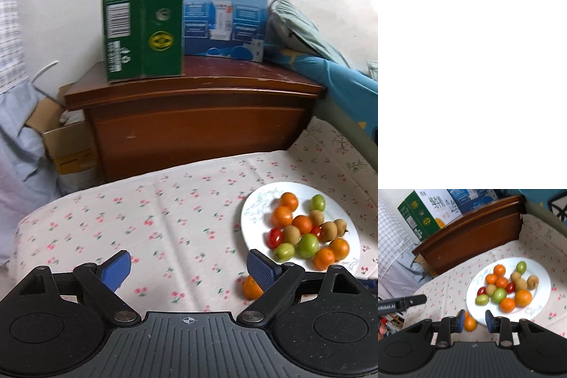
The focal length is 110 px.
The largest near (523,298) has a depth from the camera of 180 mm.
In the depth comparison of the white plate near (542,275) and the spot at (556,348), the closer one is the spot at (556,348).
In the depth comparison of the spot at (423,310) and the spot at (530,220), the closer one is the spot at (530,220).
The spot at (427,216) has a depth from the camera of 309 mm.
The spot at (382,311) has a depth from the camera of 112 mm.
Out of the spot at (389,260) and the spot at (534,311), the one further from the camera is the spot at (389,260).
